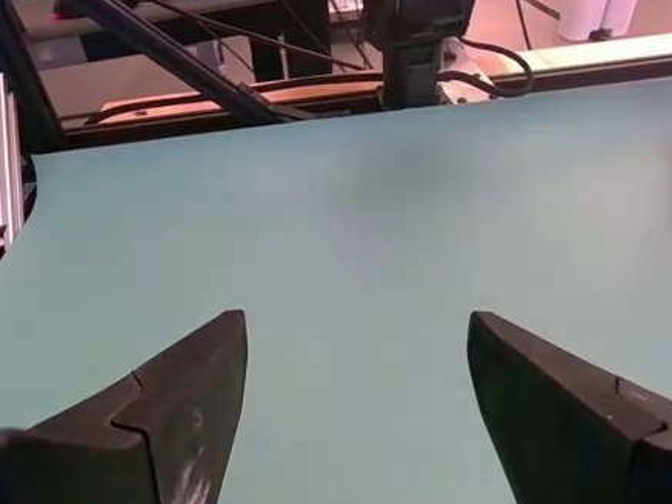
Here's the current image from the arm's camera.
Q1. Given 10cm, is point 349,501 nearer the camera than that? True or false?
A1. False.

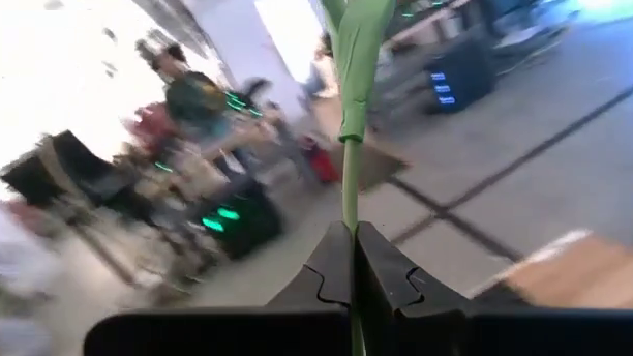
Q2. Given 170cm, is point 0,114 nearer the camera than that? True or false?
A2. False.

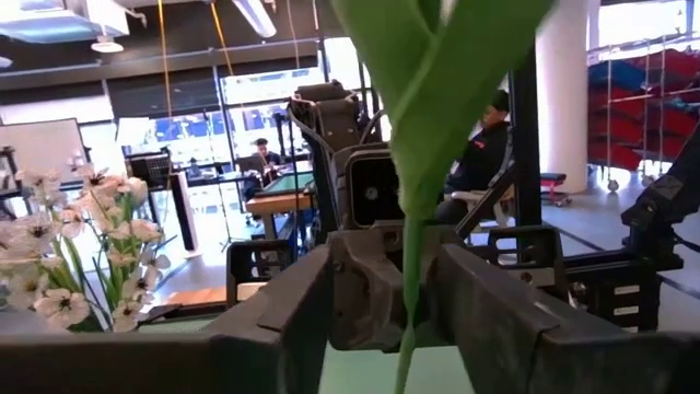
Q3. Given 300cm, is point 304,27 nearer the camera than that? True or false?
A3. False.

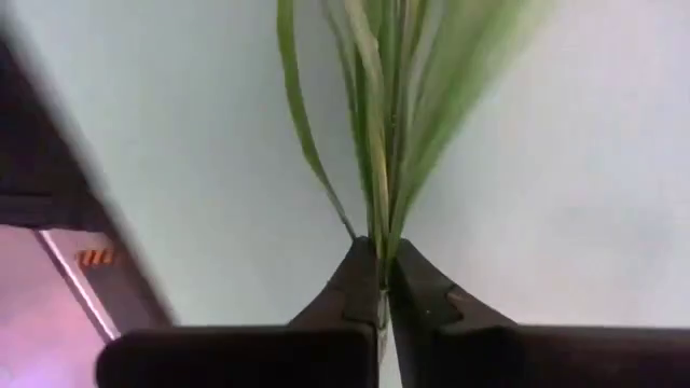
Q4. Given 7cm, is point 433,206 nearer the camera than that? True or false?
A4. False.

